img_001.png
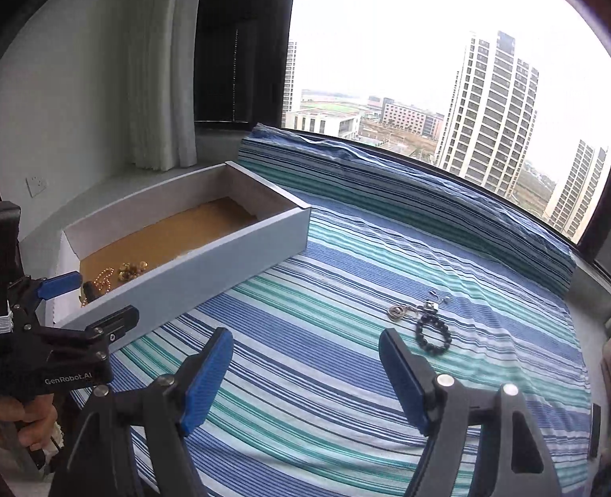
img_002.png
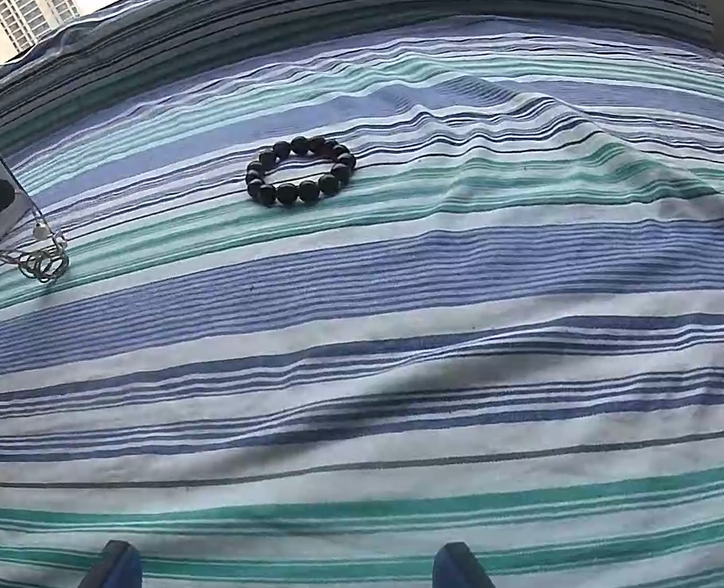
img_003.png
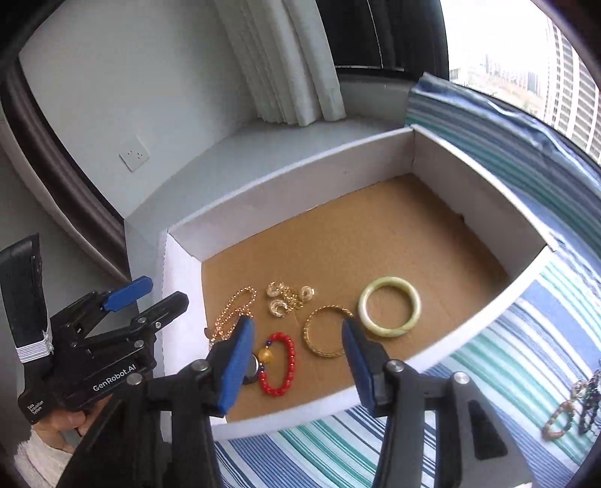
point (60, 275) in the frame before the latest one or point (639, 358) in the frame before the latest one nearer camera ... Point (639, 358) in the frame before the latest one
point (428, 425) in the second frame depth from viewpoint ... 17.0 cm
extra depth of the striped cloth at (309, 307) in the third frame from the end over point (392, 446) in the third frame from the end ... 17.1 cm
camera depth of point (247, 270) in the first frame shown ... 40.8 cm
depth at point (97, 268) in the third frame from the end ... 38.8 cm
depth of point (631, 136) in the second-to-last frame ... 29.8 cm
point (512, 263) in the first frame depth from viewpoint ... 52.6 cm
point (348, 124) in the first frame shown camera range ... 74.0 cm
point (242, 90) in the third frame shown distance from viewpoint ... 67.7 cm
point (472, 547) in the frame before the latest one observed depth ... 13.7 cm
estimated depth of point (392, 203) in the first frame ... 62.8 cm
